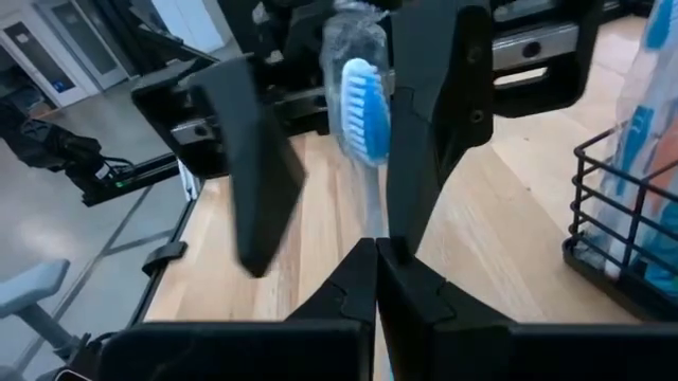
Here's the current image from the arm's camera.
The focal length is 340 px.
Prompt: Is it pixel (265, 238) or pixel (245, 61) that's farther from the camera?
Response: pixel (245, 61)

Prompt: What is the direct line distance between pixel (265, 238) and the wrapped toothbrush @ (360, 106)? Measure in m. No need to be exact.
Response: approximately 0.05 meters

Prompt: Give the depth of pixel (152, 164) relative to the camera. Measure in m. No need to be exact.
Response: approximately 0.67 meters

Prompt: Say the depth of the wrapped toothbrush @ (360, 106). Measure in m. No need to be exact.
Response: approximately 0.10 meters

Prompt: Pixel (591, 97) — depth? Measure in m. No need to be exact.
Response: approximately 0.40 meters

Prompt: distance from camera to pixel (400, 284)? Measure in m. No need to be exact.
Response: approximately 0.07 meters

Prompt: From pixel (152, 164), how far is pixel (400, 284)? Measure in m. No need to be exact.
Response: approximately 0.71 meters

